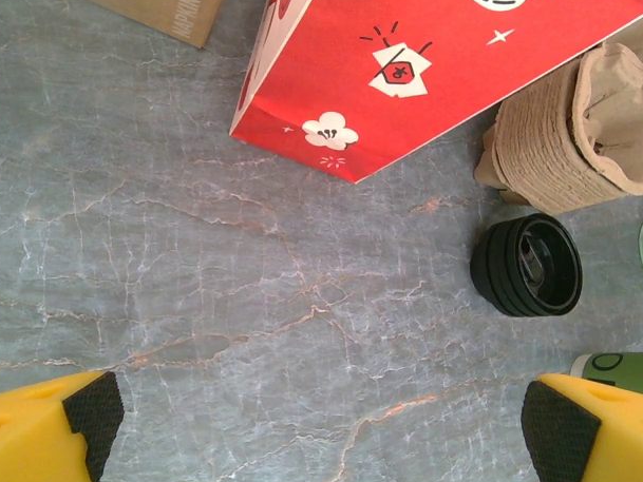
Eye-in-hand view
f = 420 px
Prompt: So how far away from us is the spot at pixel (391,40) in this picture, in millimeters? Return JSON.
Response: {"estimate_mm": 191}

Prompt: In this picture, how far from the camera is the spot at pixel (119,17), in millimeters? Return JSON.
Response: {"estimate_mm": 279}

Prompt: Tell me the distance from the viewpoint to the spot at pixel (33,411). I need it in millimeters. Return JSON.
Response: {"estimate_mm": 70}

